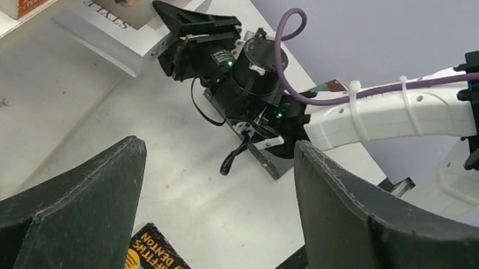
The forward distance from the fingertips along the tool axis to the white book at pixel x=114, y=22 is 12 inches.
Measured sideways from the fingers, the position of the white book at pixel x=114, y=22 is 6 inches left.
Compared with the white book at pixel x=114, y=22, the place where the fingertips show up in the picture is lower.
